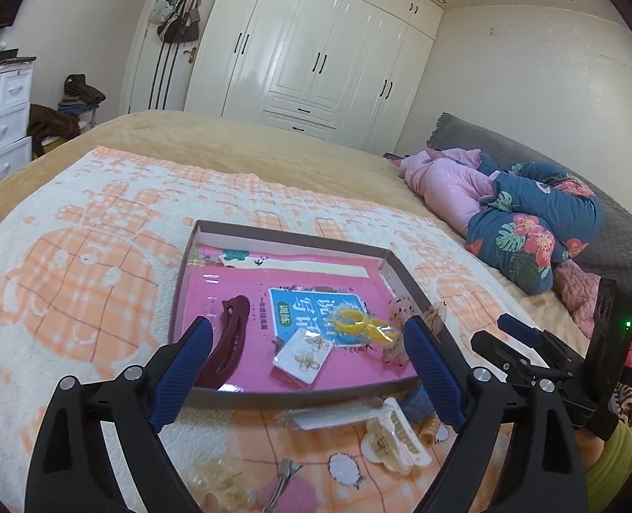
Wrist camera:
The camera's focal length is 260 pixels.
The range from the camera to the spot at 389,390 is 21.1 centimetres.
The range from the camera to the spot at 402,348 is 26.4 centimetres.
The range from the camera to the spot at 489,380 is 6.4 centimetres.
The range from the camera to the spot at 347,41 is 197.0 centimetres.
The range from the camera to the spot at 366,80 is 227.0 centimetres.
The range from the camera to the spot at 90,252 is 22.9 centimetres.
